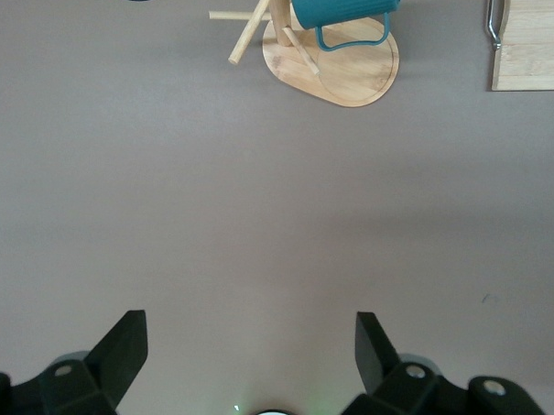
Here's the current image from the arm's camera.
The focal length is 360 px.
Relative to the gripper, is the teal cup at [326, 0] on the left? True or false? -> False.
Distance from the jaw tips to the teal cup at [326, 0] along the approach axis in inches? Tell me briefly. -> About 7.7in along the axis.
